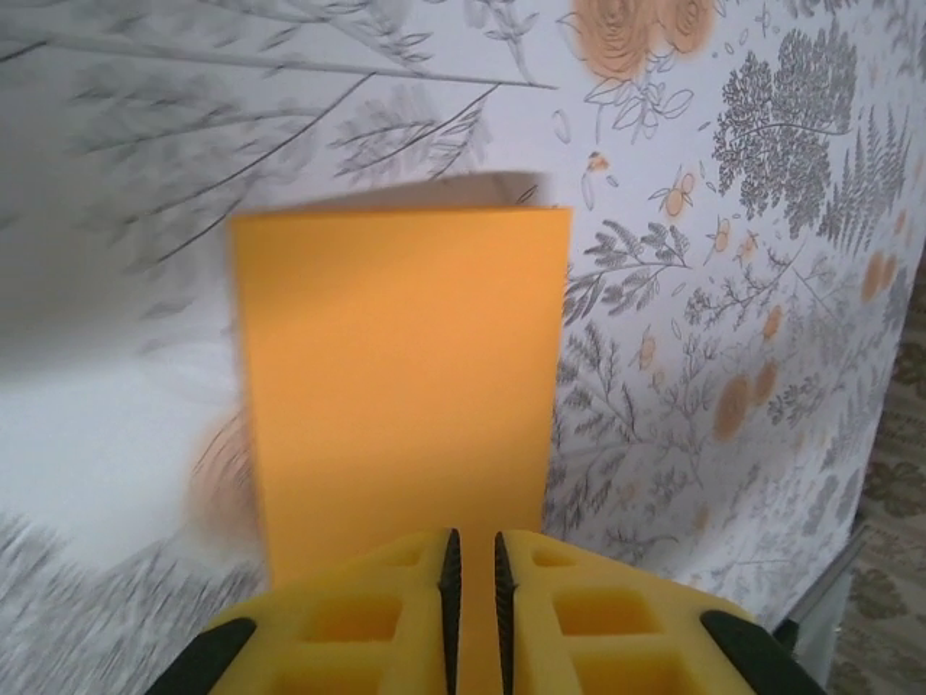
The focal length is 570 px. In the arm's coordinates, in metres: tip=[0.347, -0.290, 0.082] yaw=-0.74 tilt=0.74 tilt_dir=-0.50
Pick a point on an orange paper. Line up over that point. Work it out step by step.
Orange paper: pixel (400, 332)
Where the gripper would land: (315, 440)
Error right in the picture ≈ 0.022 m
Error up in the picture ≈ 0.024 m
Picture right, in the arm's axes = (cos(yaw), sin(yaw)) = (cos(-0.74), sin(-0.74)) = (0.738, -0.674)
Picture up, in the arm's axes = (-sin(yaw), cos(yaw)) = (0.674, 0.738)
Move = error right × picture right + error up × picture up = 0.022 × (0.738, -0.674) + 0.024 × (0.674, 0.738) = (0.032, 0.003) m
New position = tip + move = (0.347, -0.290) + (0.032, 0.003) = (0.379, -0.287) m
Length of the move = √(0.032² + 0.003²) = 0.032 m
Lined up to begin with (within 0.02 m)? 0.032 ≥ 0.02, so no
